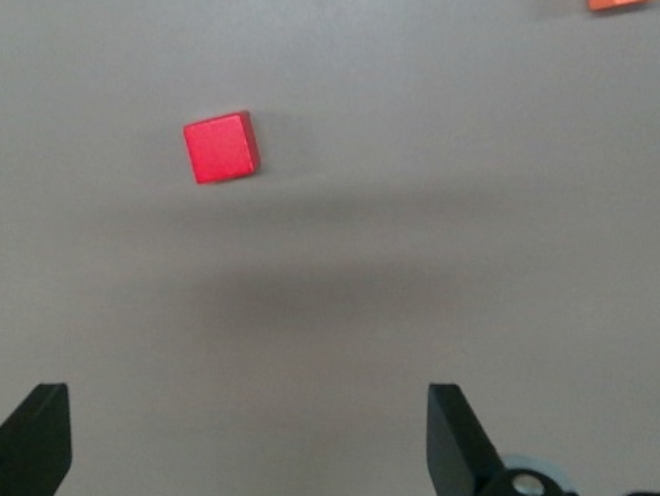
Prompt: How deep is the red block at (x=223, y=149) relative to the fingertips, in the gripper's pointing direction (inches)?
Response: 12.8in.

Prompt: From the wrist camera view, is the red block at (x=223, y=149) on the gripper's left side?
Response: Yes.

